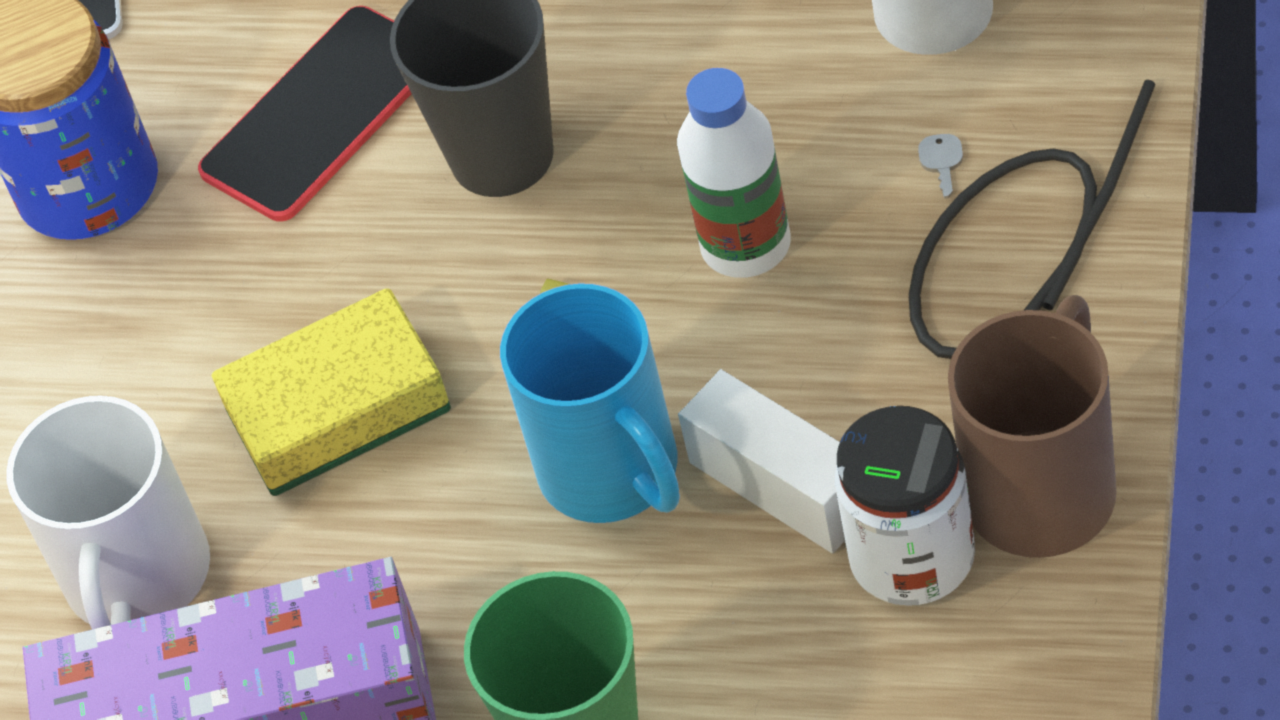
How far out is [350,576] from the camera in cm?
175.9

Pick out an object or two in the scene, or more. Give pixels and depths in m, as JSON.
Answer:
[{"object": "bottle", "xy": [732, 177], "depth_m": 1.851}, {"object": "phone", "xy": [311, 118], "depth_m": 2.022}]

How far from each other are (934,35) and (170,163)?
1.452 feet

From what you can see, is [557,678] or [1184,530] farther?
[1184,530]

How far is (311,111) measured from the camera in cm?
202.5

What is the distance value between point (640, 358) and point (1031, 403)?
0.678 feet

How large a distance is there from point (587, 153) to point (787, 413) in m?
0.253

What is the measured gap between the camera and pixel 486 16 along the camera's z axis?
195.3 centimetres

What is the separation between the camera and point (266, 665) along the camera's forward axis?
68.33 inches

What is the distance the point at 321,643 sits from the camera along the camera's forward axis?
5.703 ft

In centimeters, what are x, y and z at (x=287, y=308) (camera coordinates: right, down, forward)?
(-19.5, -2.8, 195.5)

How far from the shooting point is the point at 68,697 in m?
1.742

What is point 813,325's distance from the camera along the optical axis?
74.65 inches

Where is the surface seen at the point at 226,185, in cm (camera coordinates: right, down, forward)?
(-23.4, -9.9, 200.3)

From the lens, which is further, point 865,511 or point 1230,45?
point 1230,45

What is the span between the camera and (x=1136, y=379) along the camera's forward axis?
184.5 cm

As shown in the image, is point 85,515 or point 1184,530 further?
point 1184,530

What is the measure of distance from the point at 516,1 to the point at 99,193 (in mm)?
259
